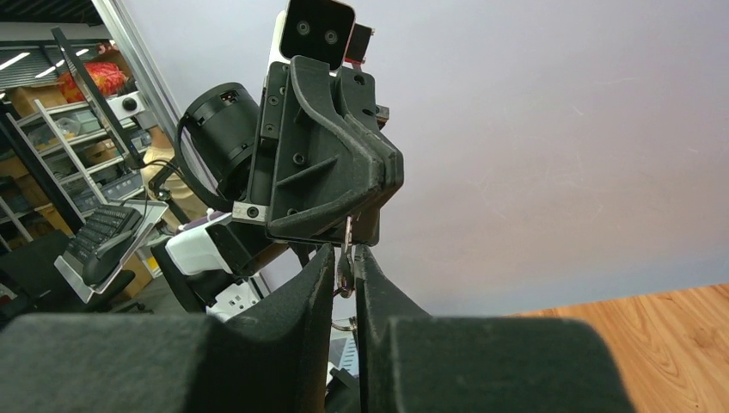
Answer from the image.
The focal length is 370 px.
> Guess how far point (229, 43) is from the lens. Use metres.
0.616 m
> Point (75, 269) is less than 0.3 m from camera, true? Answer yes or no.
no
